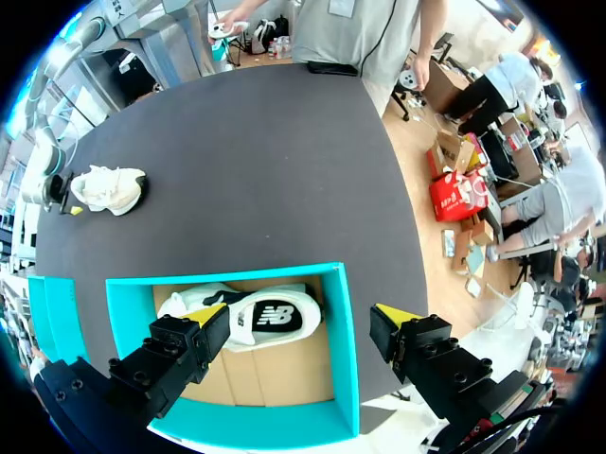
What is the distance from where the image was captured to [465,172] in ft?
3.66

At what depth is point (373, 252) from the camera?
38.4 centimetres

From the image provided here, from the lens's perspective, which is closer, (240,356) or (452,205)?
(240,356)

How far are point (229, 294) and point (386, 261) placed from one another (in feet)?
1.00

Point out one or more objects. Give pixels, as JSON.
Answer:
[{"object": "shoe", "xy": [109, 189]}]

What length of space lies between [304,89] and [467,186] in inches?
54.94

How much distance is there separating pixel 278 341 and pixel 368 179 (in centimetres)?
36.8

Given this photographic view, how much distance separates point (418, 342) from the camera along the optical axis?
60 millimetres

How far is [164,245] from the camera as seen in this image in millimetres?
354

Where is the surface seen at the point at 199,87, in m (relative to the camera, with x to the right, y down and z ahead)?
(-0.327, -0.463, 0.456)

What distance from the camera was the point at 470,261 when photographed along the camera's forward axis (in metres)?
1.04

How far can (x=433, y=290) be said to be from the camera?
115.7 cm

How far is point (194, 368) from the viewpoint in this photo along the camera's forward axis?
0.199ft

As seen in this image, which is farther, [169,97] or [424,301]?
[169,97]

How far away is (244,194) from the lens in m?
0.39

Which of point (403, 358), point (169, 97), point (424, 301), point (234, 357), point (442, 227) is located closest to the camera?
point (403, 358)

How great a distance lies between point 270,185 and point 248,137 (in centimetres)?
14.1

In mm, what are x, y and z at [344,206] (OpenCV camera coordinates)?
(87, -51, 399)
